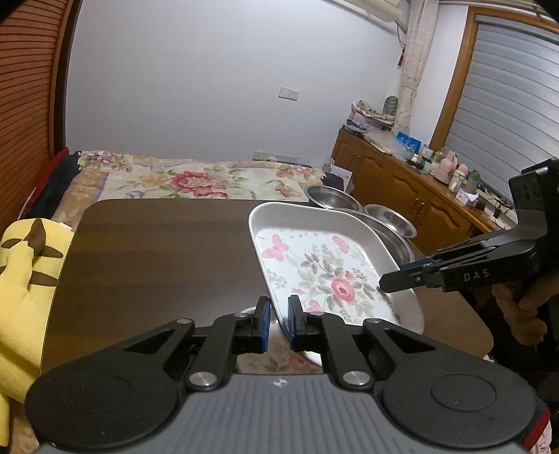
As the crow flies, the desk at (157, 251) to the point at (455, 193) is 70.1 inches.
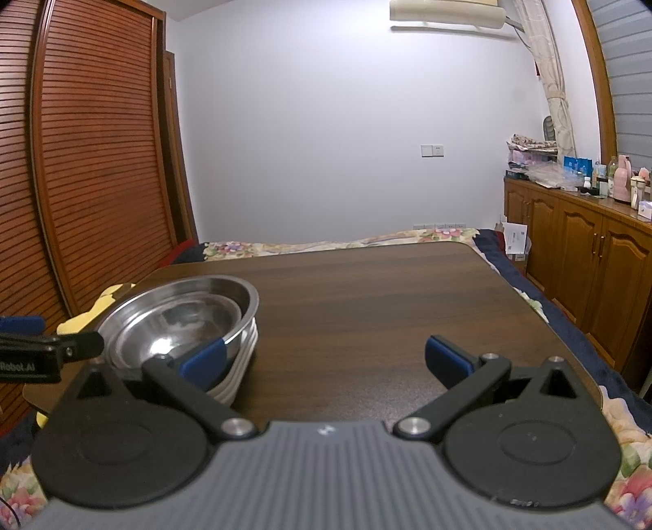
As the crow flies, the point at (438, 270) to the dark brown wooden table at (366, 309) is 6.3 inches.
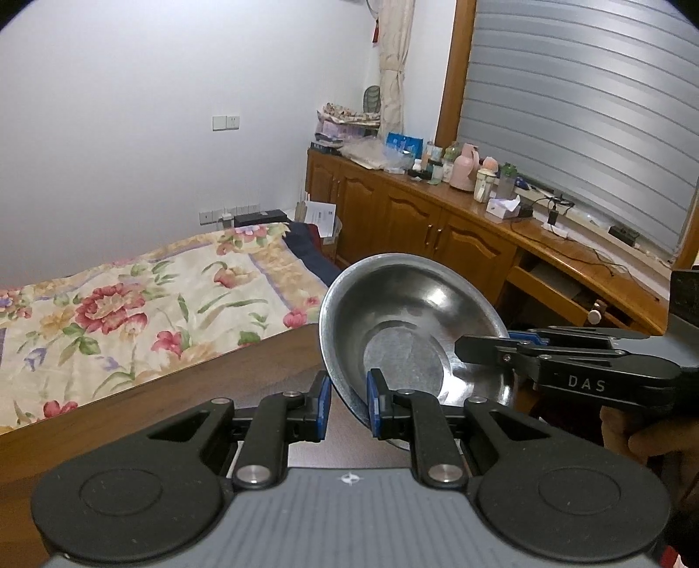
As the crow flies, the steel bowl at (406, 315) to the point at (201, 273) is 39.8 inches.
